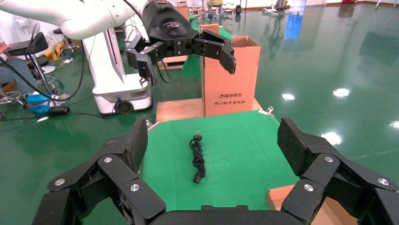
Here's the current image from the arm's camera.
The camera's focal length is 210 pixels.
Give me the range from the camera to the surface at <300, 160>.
Approx. 11.6 centimeters

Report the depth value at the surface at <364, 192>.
Approx. 8.8 centimeters

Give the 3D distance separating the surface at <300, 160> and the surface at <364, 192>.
Approx. 3.2 centimeters

